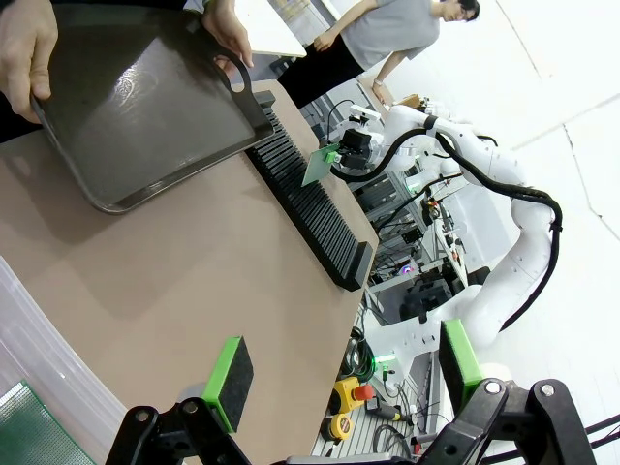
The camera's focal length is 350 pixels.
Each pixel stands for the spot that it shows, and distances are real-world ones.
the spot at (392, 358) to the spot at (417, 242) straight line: 1.847 metres
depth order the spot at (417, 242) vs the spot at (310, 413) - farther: the spot at (417, 242)
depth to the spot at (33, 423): 0.212 metres
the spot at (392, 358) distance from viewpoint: 0.964 metres
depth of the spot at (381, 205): 2.566 metres
